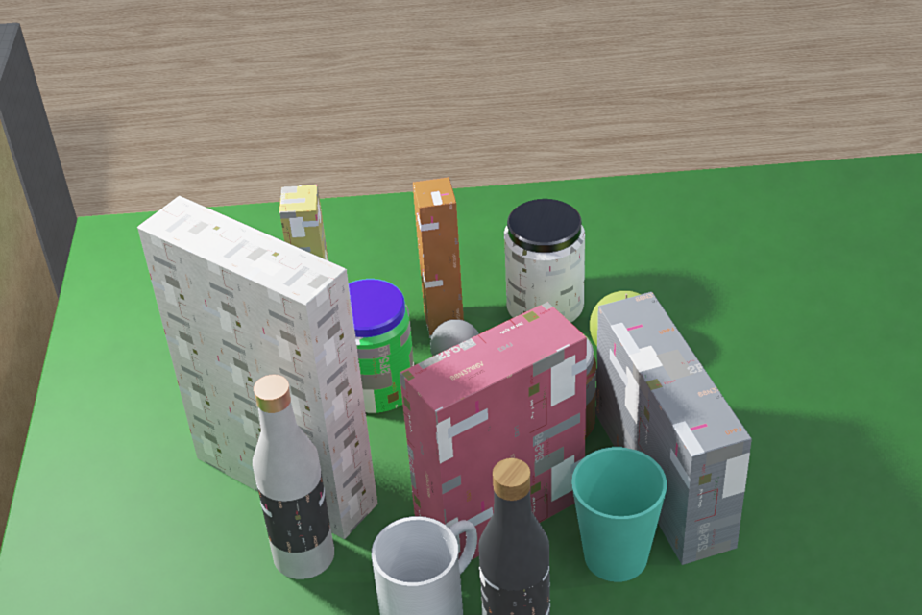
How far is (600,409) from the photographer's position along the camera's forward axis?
1455 millimetres

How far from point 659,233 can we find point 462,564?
1.876ft

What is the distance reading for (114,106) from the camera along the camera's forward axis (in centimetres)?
329.1

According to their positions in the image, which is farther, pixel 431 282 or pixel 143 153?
pixel 143 153

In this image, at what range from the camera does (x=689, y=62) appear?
331.3cm

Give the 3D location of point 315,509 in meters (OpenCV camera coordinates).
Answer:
(-0.135, 0.187, 1.283)

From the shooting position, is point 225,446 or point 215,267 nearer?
point 215,267

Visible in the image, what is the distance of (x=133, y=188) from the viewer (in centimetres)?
304.0

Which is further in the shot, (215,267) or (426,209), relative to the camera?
(426,209)

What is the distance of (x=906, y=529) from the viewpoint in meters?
1.344

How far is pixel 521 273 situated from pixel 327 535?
1.254ft

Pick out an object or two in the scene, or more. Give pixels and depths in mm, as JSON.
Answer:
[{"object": "box", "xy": [438, 252], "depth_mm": 1497}]

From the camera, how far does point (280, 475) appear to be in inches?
48.78

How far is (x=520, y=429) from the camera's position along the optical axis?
4.151ft

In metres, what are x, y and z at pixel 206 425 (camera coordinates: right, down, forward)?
(-0.256, 0.119, 1.399)

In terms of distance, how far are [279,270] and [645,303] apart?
38.5 cm

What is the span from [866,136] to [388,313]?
6.348 ft

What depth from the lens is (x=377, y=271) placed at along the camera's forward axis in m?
1.671
